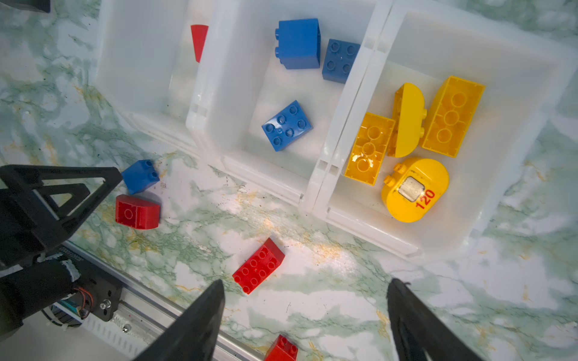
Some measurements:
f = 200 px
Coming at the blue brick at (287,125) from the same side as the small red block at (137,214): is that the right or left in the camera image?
left
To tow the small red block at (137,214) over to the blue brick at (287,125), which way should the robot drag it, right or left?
right
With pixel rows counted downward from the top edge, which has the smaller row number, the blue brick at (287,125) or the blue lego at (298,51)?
the blue lego
